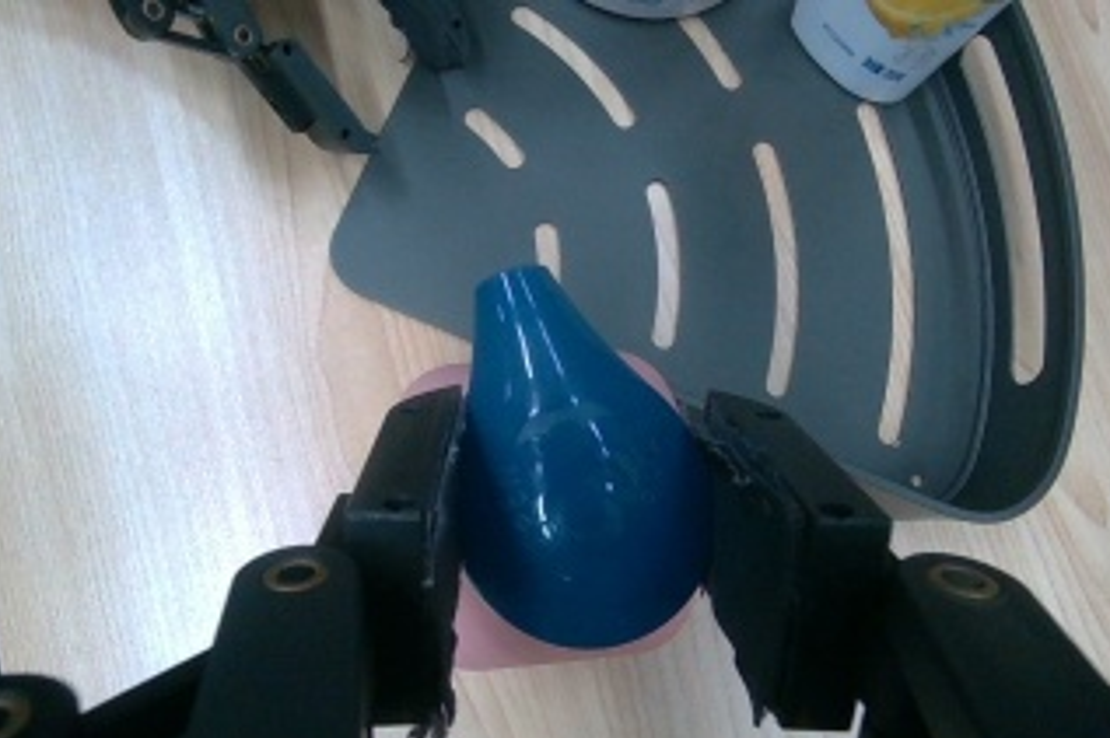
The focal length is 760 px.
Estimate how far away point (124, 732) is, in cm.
6.2
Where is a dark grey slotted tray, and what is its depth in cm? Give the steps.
Position in the image: (442, 215)
Opposite edges: (334, 244), (1079, 266)
Size in the image = √((1079 − 334)² + (266 − 244)²) = 745 px
Real size ≈ 22.2 cm
Distance = focal length × real size ÷ size in the image = 760 × 22.2 ÷ 745 = 22.6 cm
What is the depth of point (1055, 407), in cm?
21.7
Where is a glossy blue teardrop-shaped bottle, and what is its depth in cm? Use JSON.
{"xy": [583, 498], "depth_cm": 9.3}
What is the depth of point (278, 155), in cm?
24.9
